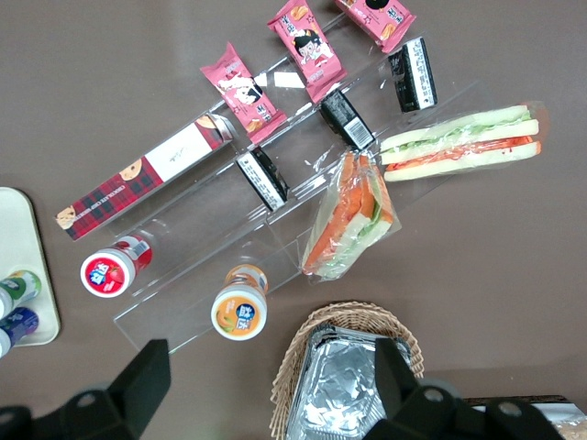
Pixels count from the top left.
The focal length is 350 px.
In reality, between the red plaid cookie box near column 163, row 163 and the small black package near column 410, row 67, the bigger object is the red plaid cookie box.
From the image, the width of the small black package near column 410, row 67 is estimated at 2 inches.
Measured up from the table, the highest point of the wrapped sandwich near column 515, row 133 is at 10 inches.
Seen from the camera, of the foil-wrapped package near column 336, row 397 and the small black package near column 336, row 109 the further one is the foil-wrapped package.
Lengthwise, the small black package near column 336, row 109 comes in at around 3 inches.
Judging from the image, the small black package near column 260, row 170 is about 3 inches long.
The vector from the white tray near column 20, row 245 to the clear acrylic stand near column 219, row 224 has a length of 13 inches.
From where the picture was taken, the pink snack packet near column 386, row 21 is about 18 inches away.
